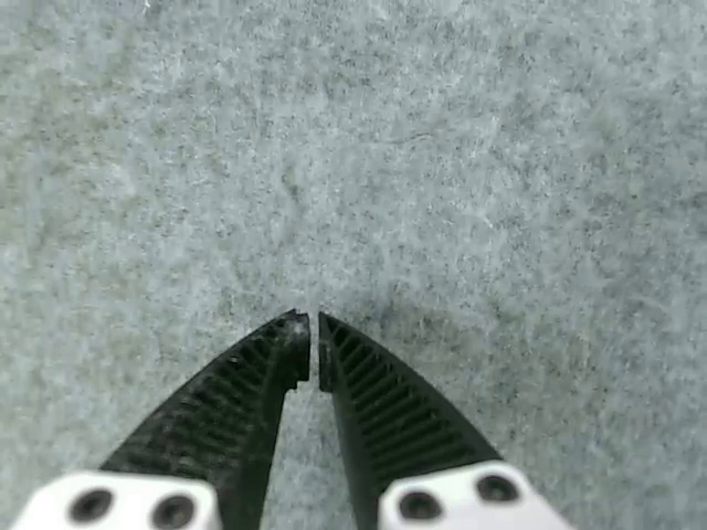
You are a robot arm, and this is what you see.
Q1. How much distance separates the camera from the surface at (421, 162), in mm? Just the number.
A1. 153

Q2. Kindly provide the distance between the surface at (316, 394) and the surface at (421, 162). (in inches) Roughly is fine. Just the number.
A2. 3

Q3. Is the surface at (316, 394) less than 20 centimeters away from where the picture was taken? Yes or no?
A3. Yes.

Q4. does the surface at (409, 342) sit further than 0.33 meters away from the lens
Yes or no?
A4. No.

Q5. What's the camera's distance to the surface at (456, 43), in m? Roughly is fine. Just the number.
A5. 0.16

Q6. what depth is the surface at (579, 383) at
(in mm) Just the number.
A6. 142

